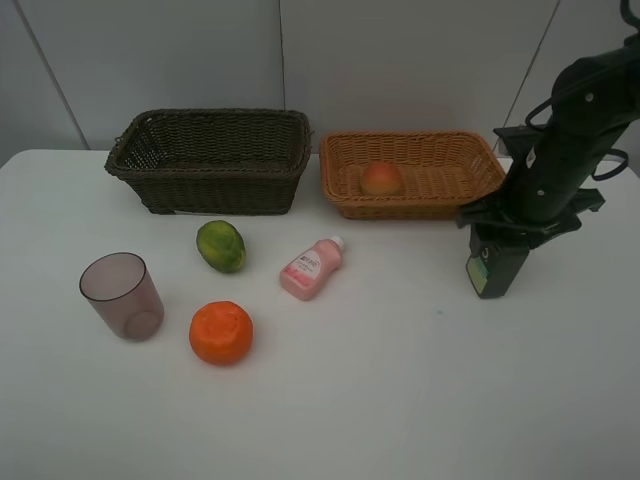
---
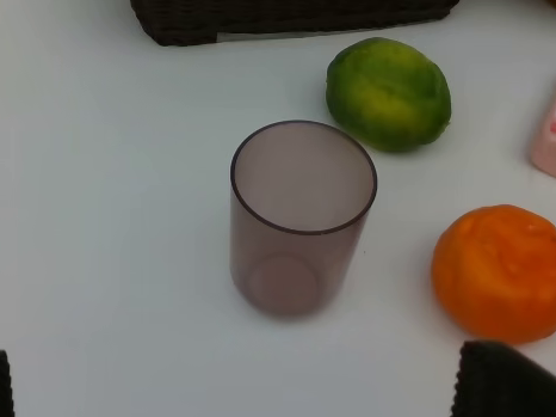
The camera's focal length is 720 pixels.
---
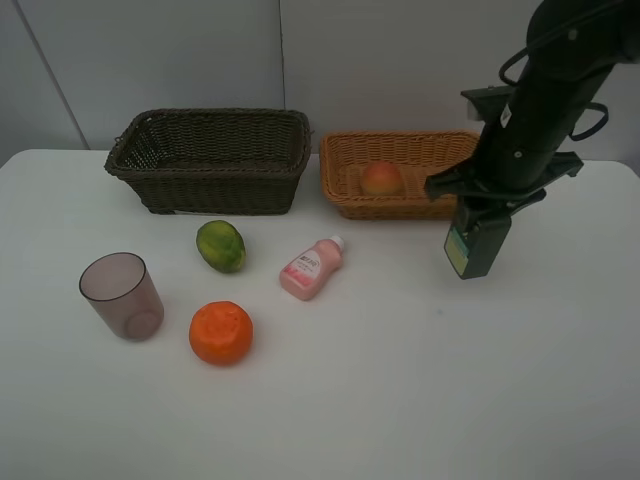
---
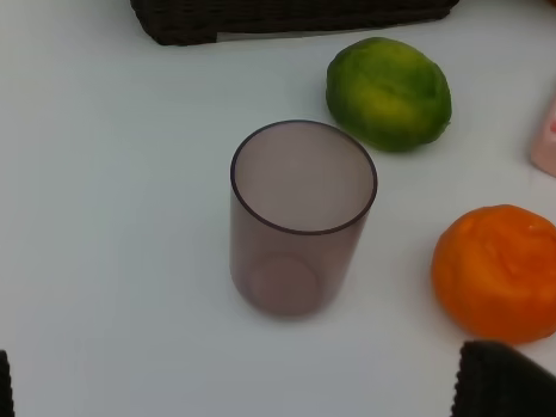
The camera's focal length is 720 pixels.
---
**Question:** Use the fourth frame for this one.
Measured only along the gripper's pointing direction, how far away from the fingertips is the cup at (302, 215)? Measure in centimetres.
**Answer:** Approx. 22.6 cm

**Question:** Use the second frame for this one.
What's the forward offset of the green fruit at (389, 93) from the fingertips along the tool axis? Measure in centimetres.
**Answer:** Approx. 31.8 cm

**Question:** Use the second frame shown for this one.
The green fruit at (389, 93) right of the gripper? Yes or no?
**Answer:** Yes

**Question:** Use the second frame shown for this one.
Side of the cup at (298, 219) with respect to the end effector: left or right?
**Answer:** Right

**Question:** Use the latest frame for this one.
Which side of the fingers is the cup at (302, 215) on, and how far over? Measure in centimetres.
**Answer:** Right: 4.3 cm

